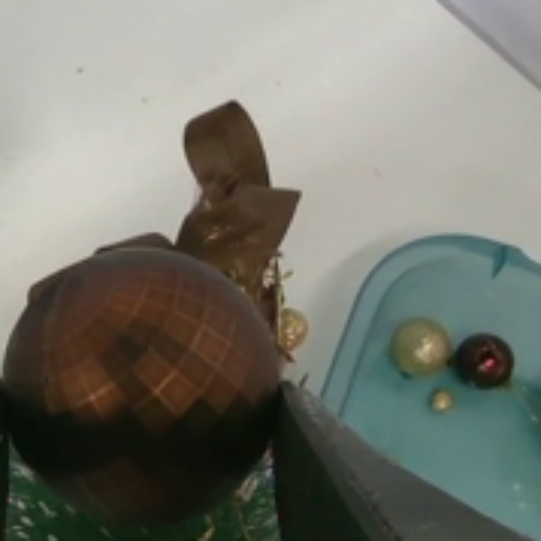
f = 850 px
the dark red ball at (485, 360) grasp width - 3.6cm
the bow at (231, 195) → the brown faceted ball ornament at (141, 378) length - 14.0cm
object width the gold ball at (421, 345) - 3.8cm
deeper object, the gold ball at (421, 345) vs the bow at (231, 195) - the gold ball
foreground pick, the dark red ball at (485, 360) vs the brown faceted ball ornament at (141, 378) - the brown faceted ball ornament
